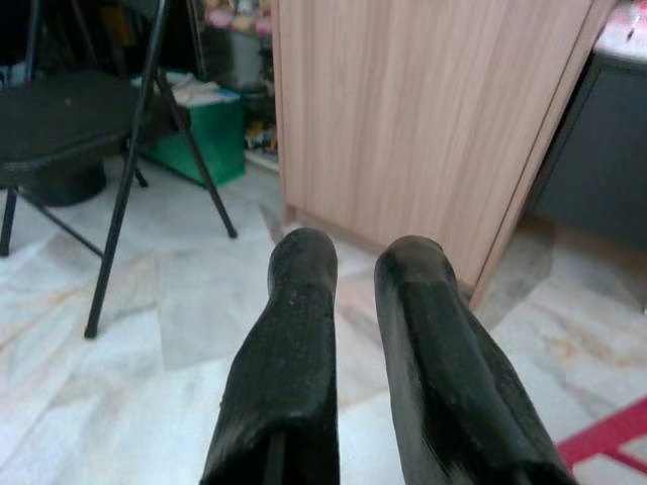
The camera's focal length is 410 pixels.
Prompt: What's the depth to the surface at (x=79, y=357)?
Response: 33 inches

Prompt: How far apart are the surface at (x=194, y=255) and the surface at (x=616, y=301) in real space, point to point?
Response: 43 inches

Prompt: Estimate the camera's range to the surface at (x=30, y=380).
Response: 32 inches

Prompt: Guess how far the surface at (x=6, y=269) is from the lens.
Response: 41 inches

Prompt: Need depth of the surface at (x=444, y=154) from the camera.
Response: 31 inches

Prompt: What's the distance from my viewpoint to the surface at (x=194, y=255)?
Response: 43 inches

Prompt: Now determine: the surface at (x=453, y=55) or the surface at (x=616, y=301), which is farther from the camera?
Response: the surface at (x=616, y=301)

